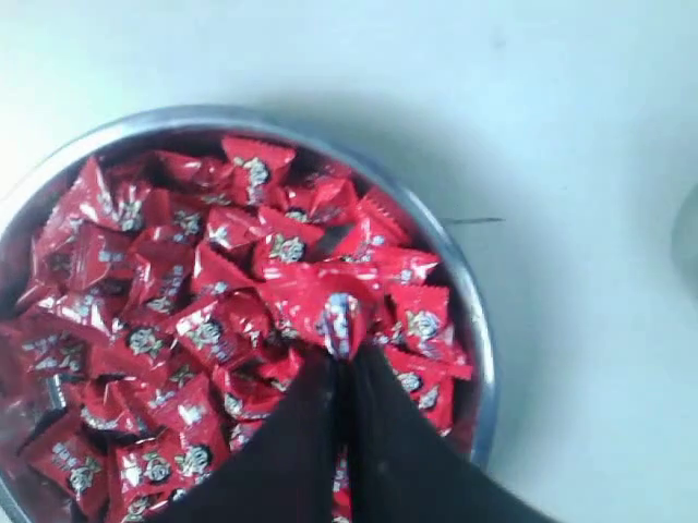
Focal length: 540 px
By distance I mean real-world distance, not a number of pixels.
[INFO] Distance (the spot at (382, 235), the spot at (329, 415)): 15 centimetres
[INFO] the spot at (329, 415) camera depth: 9 centimetres
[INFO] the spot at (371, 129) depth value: 24 centimetres
